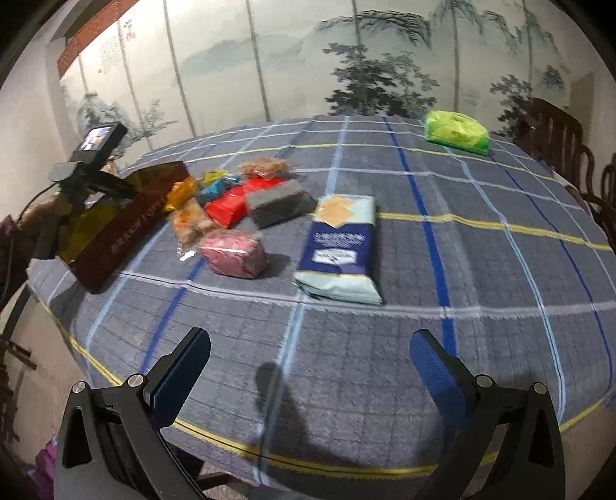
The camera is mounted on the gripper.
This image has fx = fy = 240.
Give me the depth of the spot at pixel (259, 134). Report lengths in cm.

52.2 cm or so.

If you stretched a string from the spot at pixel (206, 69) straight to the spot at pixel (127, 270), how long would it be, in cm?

127.2 cm or so.

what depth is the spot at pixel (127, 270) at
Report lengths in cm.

The depth is 22.0 cm.

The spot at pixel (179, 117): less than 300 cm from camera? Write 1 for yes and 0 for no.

1

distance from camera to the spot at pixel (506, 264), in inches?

6.4 in or so.

